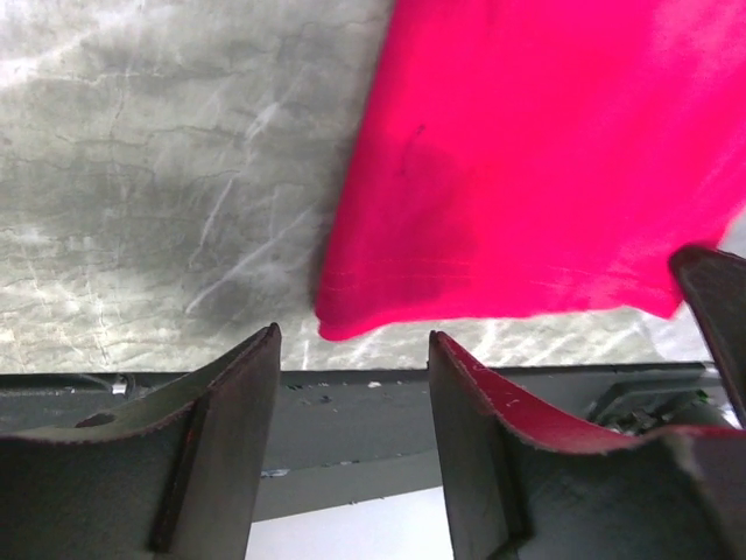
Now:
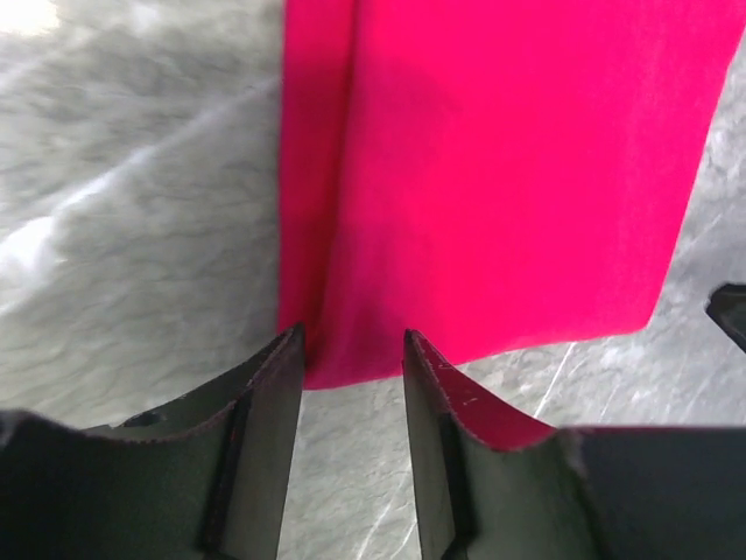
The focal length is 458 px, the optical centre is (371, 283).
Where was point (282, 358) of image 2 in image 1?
on the gripper
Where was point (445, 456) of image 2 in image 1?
on the gripper
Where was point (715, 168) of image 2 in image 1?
out of view
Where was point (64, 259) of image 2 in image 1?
out of view
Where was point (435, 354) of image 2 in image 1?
on the gripper
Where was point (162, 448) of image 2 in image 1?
on the gripper
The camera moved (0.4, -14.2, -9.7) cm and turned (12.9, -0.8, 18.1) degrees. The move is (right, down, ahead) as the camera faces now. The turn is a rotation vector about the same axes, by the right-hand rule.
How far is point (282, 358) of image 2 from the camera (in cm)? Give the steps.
In image 1: it moves with the camera, so can't triangulate
Depth ~ 11.3 cm
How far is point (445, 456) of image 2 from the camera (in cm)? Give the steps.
In image 1: it moves with the camera, so can't triangulate
Depth ~ 6.2 cm
